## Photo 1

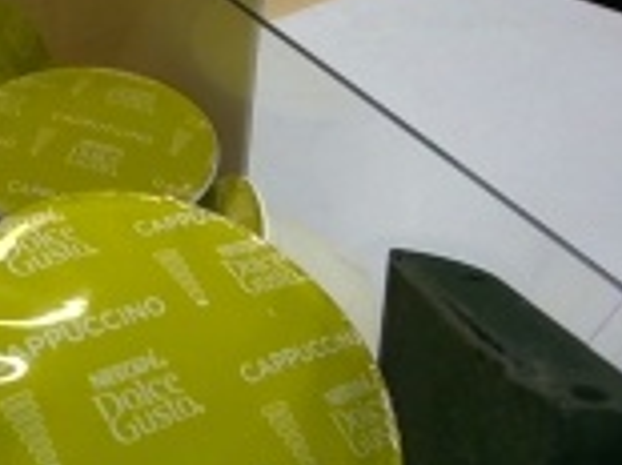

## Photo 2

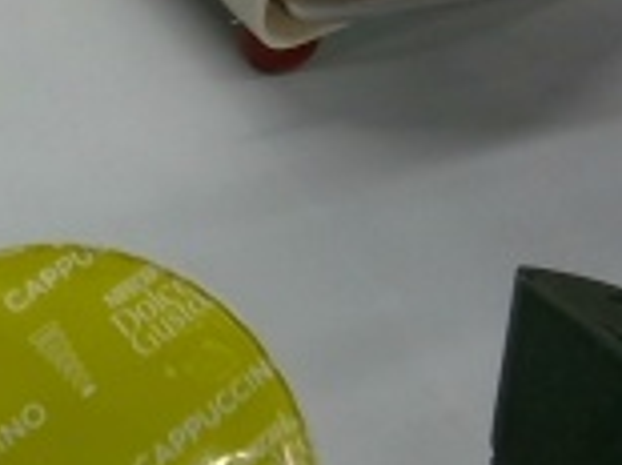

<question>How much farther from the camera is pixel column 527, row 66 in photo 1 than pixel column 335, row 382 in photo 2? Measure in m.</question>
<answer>0.371</answer>
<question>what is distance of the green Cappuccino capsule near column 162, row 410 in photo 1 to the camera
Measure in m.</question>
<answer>0.080</answer>
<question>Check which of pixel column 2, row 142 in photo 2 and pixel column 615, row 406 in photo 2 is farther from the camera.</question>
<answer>pixel column 2, row 142 in photo 2</answer>
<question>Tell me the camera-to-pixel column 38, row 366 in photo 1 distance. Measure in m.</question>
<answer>0.078</answer>
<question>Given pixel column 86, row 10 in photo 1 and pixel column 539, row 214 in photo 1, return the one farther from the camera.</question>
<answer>pixel column 539, row 214 in photo 1</answer>
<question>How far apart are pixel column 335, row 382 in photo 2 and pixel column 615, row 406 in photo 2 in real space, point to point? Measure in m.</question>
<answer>0.062</answer>
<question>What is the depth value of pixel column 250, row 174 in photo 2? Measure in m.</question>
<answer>0.172</answer>
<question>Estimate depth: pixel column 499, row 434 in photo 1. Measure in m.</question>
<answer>0.083</answer>
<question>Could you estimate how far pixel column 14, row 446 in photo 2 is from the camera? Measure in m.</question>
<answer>0.087</answer>
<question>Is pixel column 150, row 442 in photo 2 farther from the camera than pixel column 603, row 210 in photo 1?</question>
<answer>no</answer>
